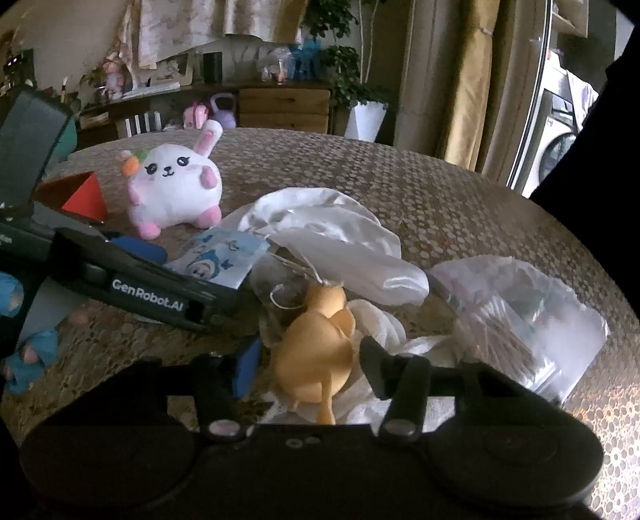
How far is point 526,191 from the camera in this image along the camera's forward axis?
1.308 metres

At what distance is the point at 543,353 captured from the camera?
0.164 metres

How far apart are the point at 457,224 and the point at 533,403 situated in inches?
12.96

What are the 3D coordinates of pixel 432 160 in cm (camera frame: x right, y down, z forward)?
(22.9, -21.9, 52.1)

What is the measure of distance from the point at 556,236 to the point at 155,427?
52.8cm

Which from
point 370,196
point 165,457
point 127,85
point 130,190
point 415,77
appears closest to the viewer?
point 165,457

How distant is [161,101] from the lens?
4.873 feet

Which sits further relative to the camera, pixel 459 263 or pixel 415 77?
pixel 415 77

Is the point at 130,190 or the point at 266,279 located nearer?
the point at 266,279

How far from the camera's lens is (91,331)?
188 mm

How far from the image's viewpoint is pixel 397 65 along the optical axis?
135.9 cm

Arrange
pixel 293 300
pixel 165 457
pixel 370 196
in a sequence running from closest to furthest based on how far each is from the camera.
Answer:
pixel 165 457
pixel 293 300
pixel 370 196

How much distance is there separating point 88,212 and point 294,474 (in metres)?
0.362

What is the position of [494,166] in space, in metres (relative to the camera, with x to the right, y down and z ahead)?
(0.926, -0.549, 1.269)

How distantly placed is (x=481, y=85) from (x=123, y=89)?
216.9 centimetres

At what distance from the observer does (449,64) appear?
113.0cm

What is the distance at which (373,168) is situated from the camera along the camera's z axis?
453 mm

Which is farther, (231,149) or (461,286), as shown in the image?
(231,149)

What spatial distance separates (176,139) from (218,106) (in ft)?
3.785

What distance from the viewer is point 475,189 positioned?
17.31 inches

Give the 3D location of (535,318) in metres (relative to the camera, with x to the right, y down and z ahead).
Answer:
(0.181, 0.037, 0.195)

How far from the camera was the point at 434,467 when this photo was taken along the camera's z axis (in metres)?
0.043

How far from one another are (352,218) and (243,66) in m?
1.817
